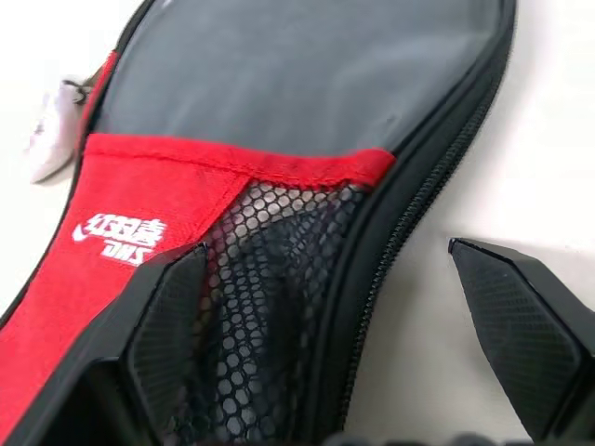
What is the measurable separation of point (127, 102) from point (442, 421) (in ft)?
0.545

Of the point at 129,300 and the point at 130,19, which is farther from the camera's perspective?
the point at 130,19

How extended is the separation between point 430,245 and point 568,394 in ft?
0.172

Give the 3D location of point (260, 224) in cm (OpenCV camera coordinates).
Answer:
(-0.9, 0.0, 10.6)

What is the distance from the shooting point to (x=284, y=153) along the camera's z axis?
0.120 metres

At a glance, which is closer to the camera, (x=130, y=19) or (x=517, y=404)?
(x=517, y=404)

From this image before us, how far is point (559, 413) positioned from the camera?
0.063 m

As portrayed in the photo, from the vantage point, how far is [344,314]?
0.084 metres

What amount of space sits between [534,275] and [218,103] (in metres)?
0.118

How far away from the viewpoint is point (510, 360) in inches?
2.94

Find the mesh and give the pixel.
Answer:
[279, 279]

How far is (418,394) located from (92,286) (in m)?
0.100

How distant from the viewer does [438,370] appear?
0.095 meters

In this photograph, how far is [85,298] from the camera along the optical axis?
0.112 meters

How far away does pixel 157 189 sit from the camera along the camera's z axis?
0.414ft

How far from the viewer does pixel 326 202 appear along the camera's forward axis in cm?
9.8

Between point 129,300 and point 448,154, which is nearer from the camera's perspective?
point 129,300

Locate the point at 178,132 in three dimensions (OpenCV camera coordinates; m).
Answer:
(-0.044, -0.036, 0.141)
